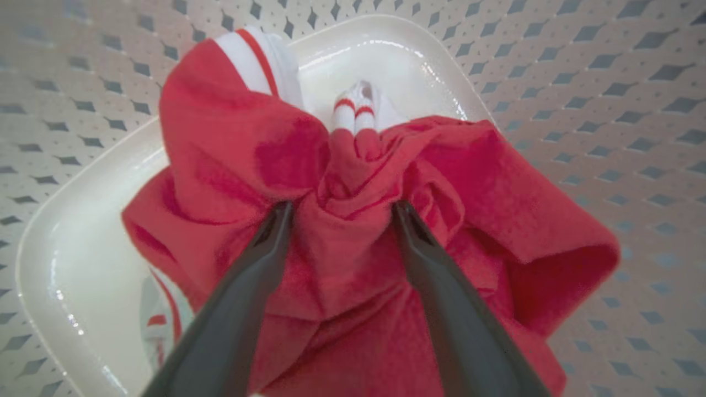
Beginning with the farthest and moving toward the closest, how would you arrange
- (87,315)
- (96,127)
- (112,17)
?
(87,315), (96,127), (112,17)

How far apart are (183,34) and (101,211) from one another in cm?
9.3

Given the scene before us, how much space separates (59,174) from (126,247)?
0.138 feet

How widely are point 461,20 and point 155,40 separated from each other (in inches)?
6.05

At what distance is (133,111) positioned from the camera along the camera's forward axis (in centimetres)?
10.8

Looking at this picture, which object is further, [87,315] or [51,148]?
[87,315]

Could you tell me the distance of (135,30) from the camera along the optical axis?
0.083 meters

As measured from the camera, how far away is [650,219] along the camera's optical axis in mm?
114

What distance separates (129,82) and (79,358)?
0.137 metres

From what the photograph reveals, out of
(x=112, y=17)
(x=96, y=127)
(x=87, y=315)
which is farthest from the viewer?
(x=87, y=315)

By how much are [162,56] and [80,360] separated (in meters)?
0.152

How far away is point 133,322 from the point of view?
0.129 meters

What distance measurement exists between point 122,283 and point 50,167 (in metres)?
0.062

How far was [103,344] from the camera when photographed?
0.127m

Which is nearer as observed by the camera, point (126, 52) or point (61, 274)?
point (126, 52)

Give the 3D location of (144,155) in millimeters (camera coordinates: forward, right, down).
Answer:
(125, -98, -16)

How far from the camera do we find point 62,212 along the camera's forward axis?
116mm

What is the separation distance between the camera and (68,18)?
6.8cm

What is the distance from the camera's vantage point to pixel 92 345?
12.6cm

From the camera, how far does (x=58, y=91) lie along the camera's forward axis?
8.2cm

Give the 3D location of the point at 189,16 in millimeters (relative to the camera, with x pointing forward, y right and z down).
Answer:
(91, -56, -61)

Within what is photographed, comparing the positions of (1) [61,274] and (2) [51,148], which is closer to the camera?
(2) [51,148]

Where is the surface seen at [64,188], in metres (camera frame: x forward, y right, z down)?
(0.111, -0.125, -0.001)
